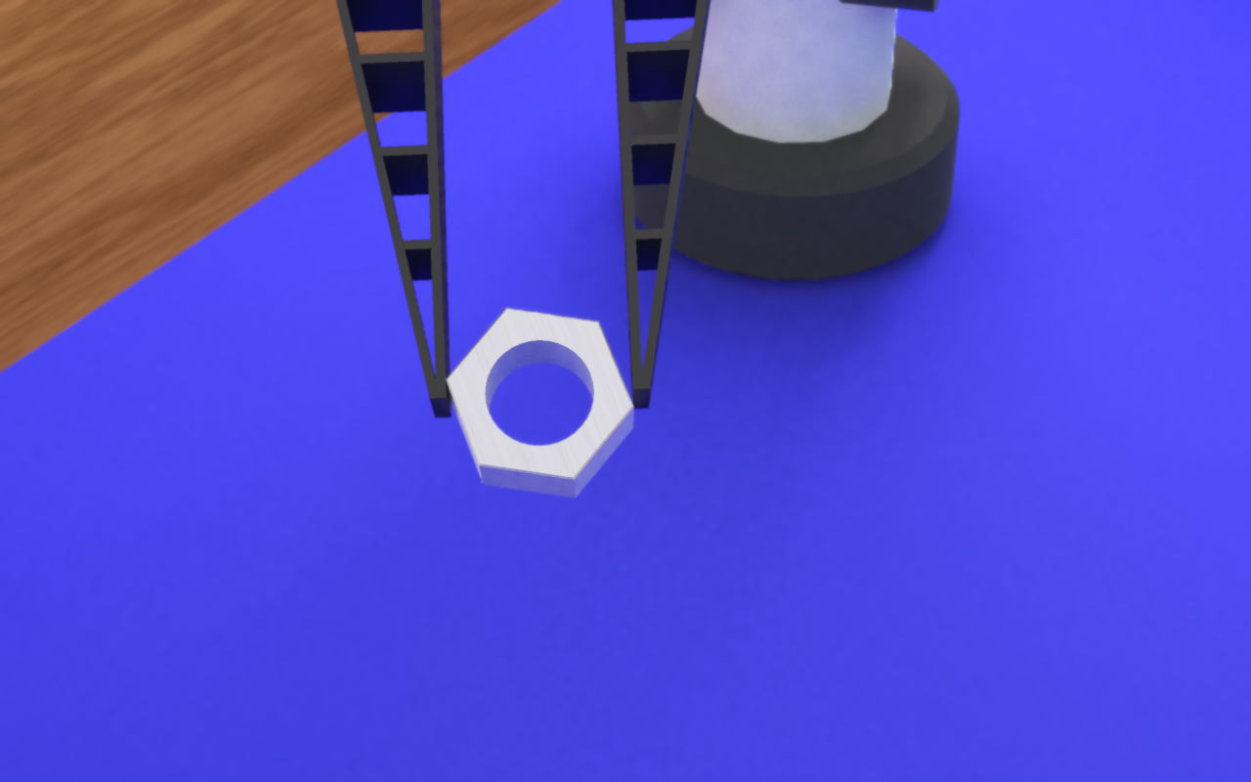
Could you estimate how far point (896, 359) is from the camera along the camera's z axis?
27.21 inches

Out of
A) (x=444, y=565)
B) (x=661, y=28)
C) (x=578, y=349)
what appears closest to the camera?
(x=578, y=349)

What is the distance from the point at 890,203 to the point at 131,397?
0.208m

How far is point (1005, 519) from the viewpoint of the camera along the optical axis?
25.27 inches

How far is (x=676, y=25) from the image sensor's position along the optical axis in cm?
82.2

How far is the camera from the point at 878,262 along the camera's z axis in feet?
2.348

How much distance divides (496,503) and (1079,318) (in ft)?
0.564

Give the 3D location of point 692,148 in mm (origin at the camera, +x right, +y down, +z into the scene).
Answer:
(18, -66, 706)

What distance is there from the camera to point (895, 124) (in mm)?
715

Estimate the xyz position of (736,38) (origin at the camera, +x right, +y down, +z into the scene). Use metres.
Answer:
(0.029, -0.093, 0.694)

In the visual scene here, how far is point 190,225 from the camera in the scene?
3.971ft

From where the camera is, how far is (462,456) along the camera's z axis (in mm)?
660

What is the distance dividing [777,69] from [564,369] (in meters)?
0.098

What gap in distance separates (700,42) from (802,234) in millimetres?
290

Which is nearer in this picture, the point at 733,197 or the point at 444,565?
the point at 444,565

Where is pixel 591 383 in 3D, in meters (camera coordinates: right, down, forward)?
(-0.005, -0.001, 0.411)

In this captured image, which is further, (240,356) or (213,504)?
(240,356)

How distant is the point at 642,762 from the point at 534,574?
66mm

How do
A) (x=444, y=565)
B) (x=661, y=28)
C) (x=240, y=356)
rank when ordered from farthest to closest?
(x=661, y=28) → (x=240, y=356) → (x=444, y=565)

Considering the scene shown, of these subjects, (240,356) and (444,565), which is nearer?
(444,565)

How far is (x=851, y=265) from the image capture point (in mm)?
712

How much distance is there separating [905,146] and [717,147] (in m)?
0.051

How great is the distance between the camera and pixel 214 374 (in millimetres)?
685
